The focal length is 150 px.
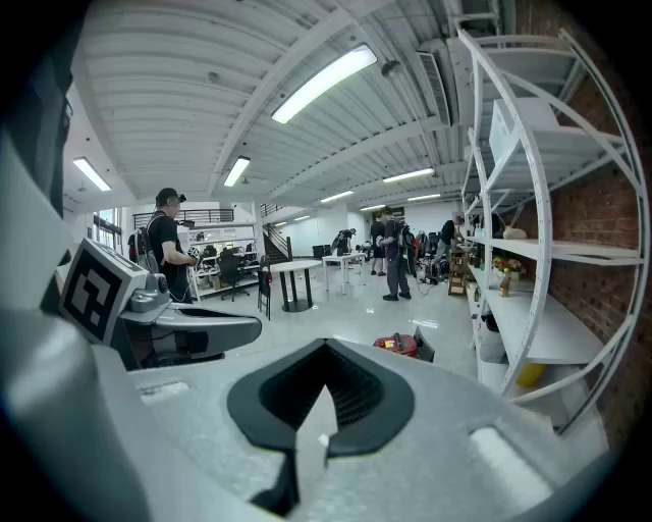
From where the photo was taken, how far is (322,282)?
13.332 ft

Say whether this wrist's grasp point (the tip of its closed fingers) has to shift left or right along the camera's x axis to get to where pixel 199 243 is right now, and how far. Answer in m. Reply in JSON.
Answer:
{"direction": "left", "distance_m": 3.086}

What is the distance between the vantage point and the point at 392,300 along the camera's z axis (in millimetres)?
2490

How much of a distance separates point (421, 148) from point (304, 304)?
3.966 metres

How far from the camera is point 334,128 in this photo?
6.678 ft

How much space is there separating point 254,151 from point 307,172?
4.520 feet

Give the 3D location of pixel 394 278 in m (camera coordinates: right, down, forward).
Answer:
(1.123, 0.277, 2.447)

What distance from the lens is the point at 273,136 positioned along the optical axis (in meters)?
2.014

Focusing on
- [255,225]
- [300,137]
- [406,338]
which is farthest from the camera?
[255,225]

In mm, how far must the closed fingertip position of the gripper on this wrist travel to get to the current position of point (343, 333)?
1788

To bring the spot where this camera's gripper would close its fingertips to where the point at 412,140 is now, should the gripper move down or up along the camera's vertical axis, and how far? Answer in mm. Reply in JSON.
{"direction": "up", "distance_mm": 2419}

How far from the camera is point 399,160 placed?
311.7cm

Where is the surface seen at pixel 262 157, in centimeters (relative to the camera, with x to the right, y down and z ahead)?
(-128.4, -206.4, 255.8)

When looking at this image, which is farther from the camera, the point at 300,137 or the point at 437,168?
the point at 437,168

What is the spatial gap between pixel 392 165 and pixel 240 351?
15.531ft

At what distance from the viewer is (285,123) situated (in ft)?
5.891

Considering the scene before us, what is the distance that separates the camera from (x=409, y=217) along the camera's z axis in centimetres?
524.4

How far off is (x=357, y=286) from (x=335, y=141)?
3011mm

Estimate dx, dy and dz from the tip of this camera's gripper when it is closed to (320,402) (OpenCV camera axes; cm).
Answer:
(-4.7, 98.7, 80.6)

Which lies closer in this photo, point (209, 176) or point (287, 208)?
point (209, 176)

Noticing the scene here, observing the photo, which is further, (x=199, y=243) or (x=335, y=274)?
(x=335, y=274)

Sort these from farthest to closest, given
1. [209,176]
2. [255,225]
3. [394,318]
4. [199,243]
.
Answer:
[255,225] → [199,243] → [209,176] → [394,318]

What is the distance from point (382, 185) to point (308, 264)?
3.816 meters

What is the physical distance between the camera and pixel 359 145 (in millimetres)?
2415

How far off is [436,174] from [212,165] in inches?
195.93

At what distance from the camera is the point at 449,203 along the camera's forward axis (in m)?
4.710

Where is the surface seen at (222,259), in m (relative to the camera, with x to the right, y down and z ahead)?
(-2.476, -0.067, 3.226)
